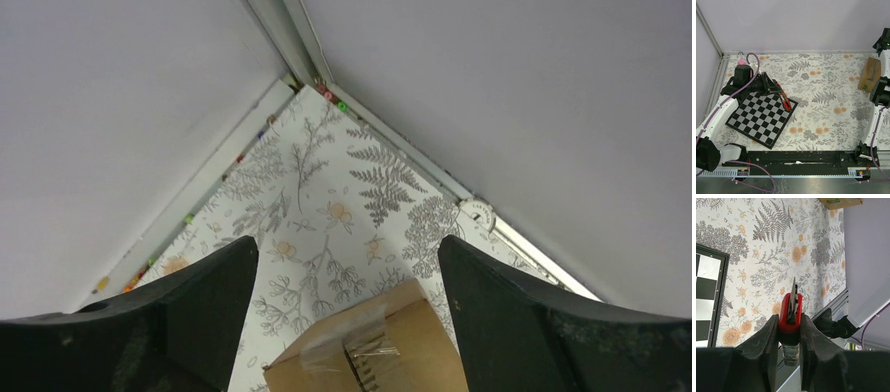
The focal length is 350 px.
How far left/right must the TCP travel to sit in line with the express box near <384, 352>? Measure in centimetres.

1.8 cm to the right

